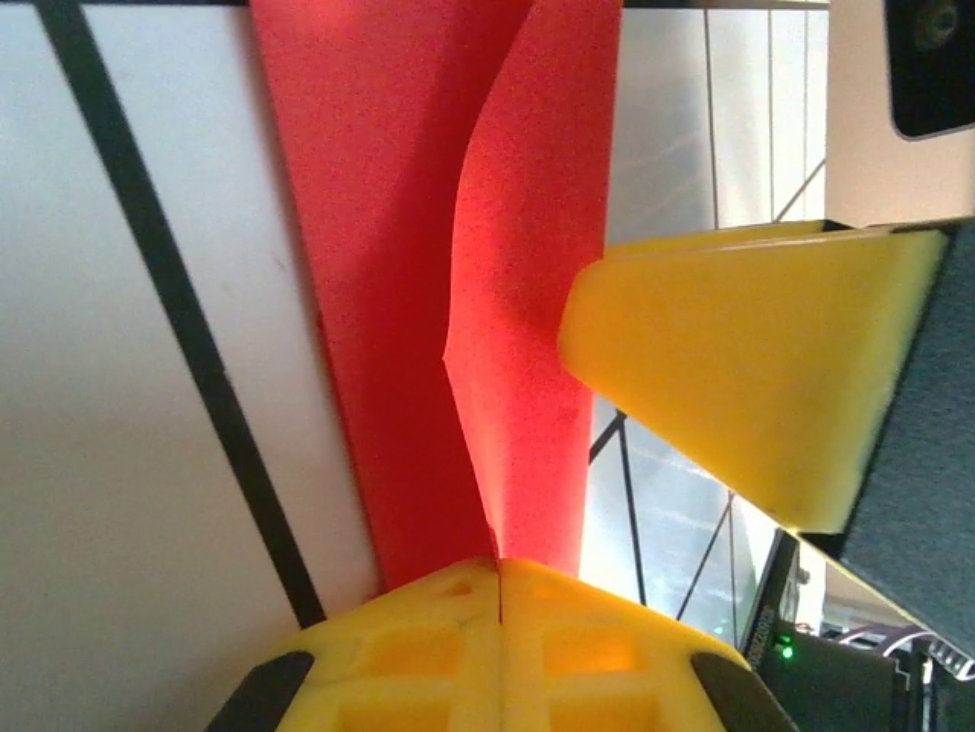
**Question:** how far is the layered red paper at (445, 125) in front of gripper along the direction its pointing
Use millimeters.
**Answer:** 29

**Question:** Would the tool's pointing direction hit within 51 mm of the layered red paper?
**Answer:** nope

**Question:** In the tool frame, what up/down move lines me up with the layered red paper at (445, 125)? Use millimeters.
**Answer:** up by 65

